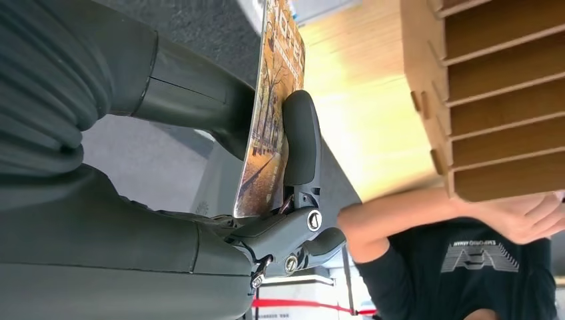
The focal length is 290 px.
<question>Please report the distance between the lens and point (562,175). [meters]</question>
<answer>0.193 m</answer>
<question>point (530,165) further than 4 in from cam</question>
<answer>yes</answer>
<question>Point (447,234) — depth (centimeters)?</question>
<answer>76.0 cm</answer>
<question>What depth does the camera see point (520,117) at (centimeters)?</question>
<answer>17.5 cm</answer>
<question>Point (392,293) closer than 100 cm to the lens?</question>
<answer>yes</answer>
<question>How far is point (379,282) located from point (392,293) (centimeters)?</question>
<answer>4.9 cm</answer>
